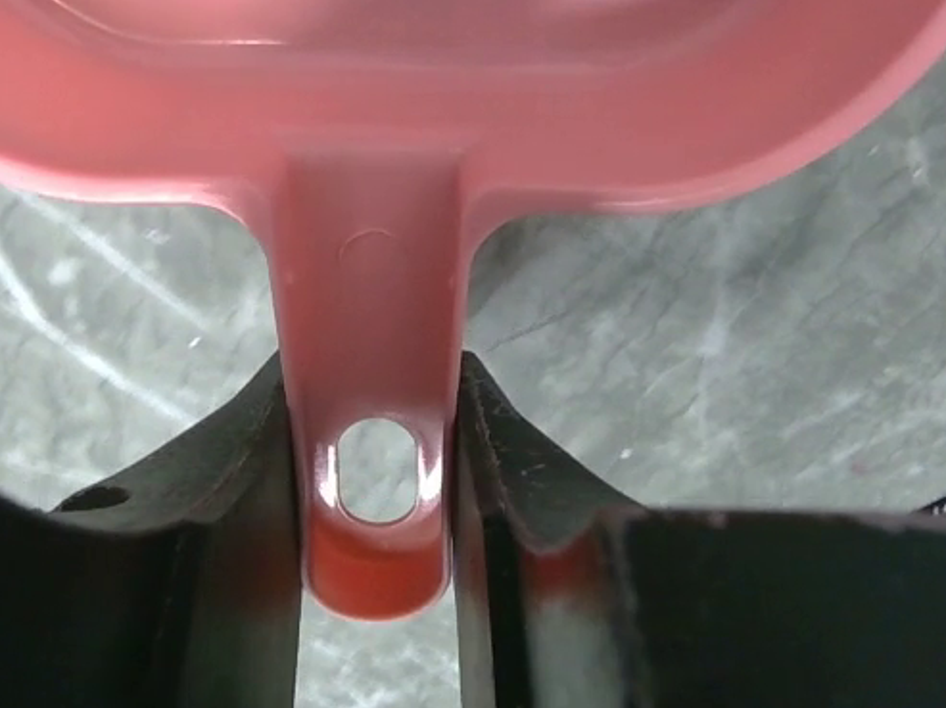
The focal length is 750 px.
width across the handle (inches)	1
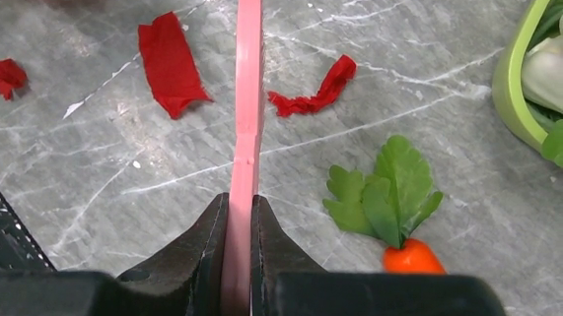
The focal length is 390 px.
width across the red strip @ [174, 80] (inches)	2
